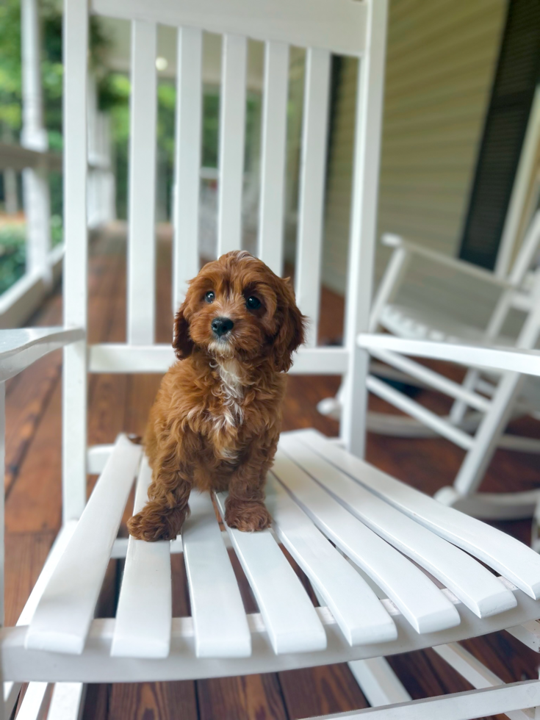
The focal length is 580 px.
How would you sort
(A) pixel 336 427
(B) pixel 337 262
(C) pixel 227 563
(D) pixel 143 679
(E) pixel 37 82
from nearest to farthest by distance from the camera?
(D) pixel 143 679, (C) pixel 227 563, (A) pixel 336 427, (E) pixel 37 82, (B) pixel 337 262

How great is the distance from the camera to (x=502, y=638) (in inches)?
43.9

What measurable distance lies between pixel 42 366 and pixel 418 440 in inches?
60.7

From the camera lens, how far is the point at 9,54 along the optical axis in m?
4.98

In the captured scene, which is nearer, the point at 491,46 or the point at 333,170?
the point at 491,46

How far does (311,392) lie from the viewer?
2414 mm

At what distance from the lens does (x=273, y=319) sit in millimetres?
687

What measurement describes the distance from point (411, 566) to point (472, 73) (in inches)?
125

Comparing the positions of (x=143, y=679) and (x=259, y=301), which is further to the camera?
(x=259, y=301)

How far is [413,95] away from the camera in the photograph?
379 cm

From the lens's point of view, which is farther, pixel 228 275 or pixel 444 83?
pixel 444 83

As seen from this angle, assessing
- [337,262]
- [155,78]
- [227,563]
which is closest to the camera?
[227,563]

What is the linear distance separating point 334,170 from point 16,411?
399cm

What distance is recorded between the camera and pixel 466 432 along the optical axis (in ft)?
6.91

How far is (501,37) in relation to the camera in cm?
278

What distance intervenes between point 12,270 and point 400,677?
136 inches

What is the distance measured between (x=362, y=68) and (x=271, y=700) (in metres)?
1.12

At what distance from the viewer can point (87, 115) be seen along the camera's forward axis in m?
0.98

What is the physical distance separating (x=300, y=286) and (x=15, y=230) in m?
3.73

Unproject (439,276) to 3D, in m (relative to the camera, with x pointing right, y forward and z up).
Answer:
(1.00, 3.43, 0.49)

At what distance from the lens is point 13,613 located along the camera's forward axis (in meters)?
1.04

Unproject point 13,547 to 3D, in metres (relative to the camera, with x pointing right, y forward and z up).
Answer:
(-0.55, 1.24, -0.40)

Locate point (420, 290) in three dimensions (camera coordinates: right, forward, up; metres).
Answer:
(0.96, 3.68, 0.44)
